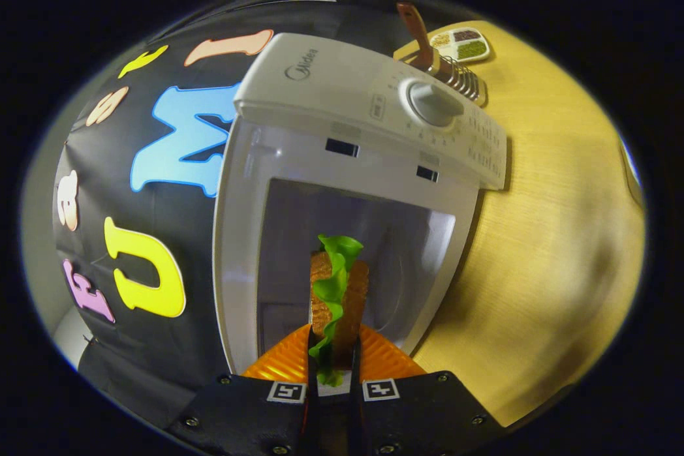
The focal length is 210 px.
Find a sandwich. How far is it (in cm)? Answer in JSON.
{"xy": [348, 284], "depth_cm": 12.5}
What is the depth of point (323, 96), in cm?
8.3
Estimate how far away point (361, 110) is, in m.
0.091
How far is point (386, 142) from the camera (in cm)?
11.5
